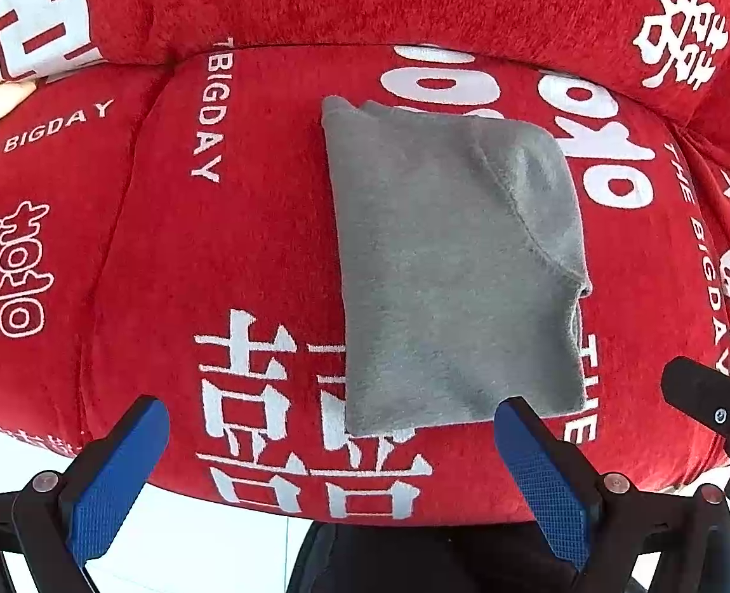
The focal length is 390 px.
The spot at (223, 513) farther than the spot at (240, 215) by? Just about 52.9 cm.
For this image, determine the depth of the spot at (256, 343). Looks like 32.8 cm.
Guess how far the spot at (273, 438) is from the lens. 32.4 cm or so.
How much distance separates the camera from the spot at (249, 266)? I'd say 34.0 cm.
